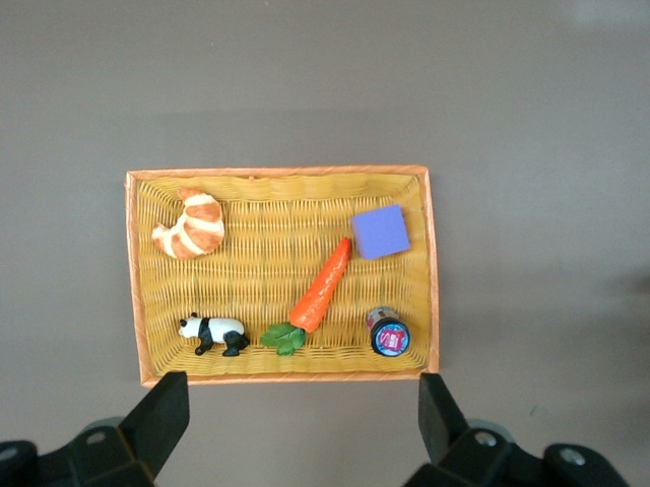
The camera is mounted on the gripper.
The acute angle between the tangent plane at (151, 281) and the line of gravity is 20 deg.
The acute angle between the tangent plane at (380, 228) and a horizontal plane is 1 deg.
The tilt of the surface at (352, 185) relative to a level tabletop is 65 deg.
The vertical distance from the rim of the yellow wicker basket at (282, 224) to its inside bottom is 6.3 centimetres.
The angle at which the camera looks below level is 88 deg.
